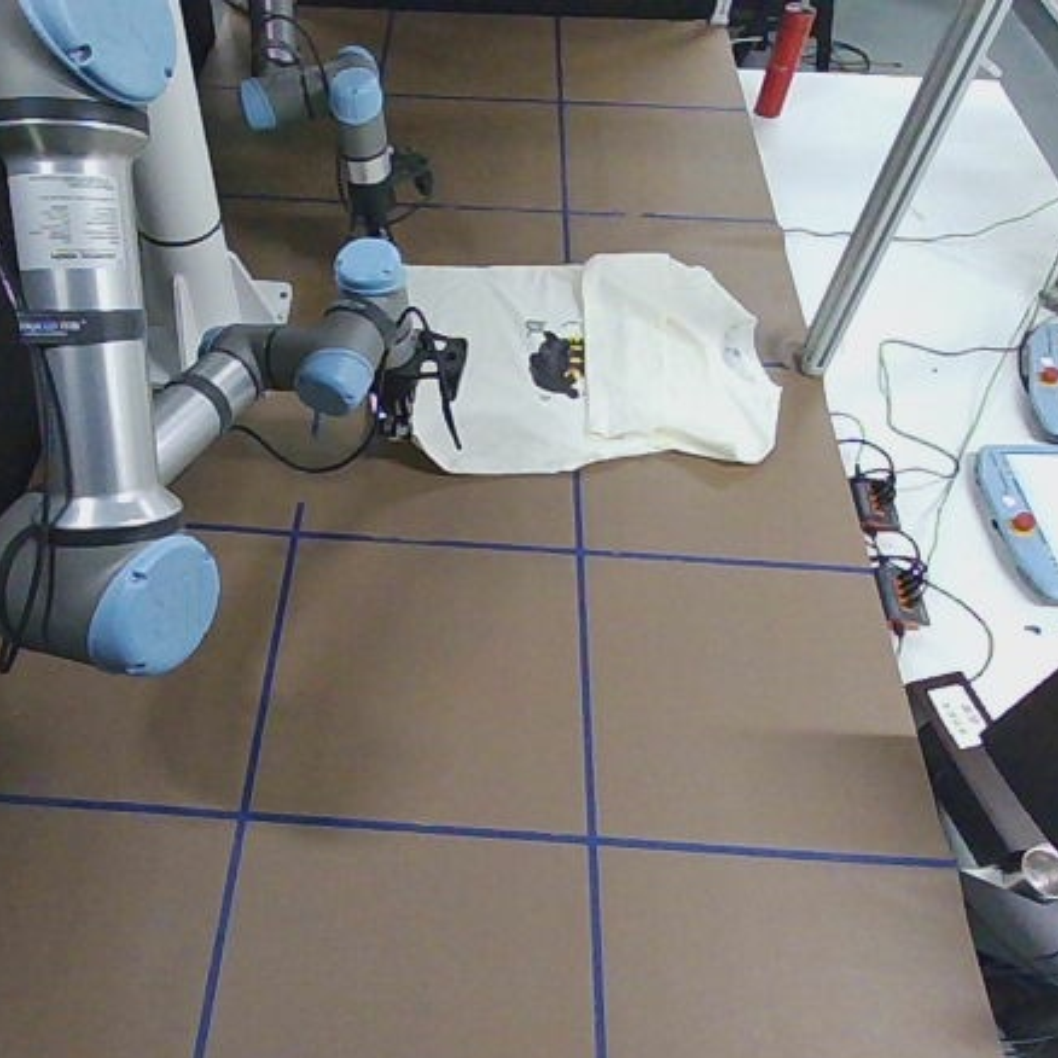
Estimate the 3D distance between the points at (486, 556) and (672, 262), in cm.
72.7
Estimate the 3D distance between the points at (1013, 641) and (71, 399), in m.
1.293
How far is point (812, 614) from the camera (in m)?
1.179
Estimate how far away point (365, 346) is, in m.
0.962
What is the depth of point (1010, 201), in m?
1.903
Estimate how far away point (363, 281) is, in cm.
96.4
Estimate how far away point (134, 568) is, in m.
0.665
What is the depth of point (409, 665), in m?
1.133
